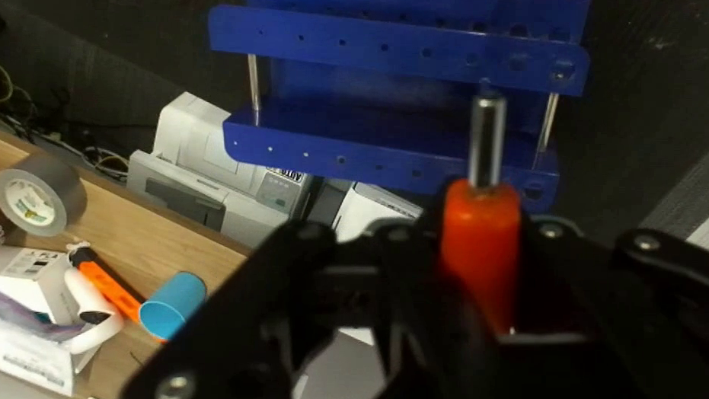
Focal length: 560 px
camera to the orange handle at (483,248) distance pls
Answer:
11.9 cm.
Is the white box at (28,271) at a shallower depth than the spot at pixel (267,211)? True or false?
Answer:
True.
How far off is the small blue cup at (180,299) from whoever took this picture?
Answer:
99.0 cm.
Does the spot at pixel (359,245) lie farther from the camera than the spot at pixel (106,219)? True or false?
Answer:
False.
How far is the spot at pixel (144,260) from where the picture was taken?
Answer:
102.7 cm.
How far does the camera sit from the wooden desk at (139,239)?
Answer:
99.6 cm.
